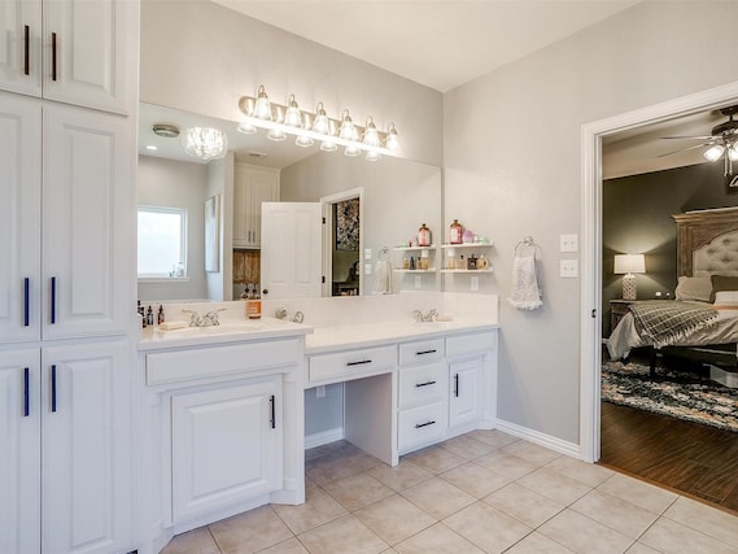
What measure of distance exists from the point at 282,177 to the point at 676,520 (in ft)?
9.04

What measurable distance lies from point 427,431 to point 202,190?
2.03m

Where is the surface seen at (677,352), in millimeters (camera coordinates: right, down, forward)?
(3624, 885, 4924)

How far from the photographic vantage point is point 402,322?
3151mm

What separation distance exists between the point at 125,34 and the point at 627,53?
263 centimetres

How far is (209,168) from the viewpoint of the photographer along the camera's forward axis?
231cm

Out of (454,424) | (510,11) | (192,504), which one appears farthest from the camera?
(454,424)

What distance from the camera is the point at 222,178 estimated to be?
235cm

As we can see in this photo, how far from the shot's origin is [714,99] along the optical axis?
6.95ft

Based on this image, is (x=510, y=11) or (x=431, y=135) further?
(x=431, y=135)

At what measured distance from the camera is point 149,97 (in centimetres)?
207

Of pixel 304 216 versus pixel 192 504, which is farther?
pixel 304 216

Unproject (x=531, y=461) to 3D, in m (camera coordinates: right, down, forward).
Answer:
(1.02, 1.16, 2.61)

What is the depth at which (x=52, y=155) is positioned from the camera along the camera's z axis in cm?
143

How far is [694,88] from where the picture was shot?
2.19 meters

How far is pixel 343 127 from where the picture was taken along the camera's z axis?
2.76 metres

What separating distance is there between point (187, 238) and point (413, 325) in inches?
64.6

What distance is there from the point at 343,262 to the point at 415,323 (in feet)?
2.39

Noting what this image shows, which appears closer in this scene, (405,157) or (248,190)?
(248,190)

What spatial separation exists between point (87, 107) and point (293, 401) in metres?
1.52

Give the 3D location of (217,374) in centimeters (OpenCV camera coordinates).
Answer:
(-67, 43, 177)

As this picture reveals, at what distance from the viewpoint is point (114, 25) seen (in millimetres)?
1539

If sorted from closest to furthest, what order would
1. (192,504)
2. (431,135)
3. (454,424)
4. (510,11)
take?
(192,504), (510,11), (454,424), (431,135)
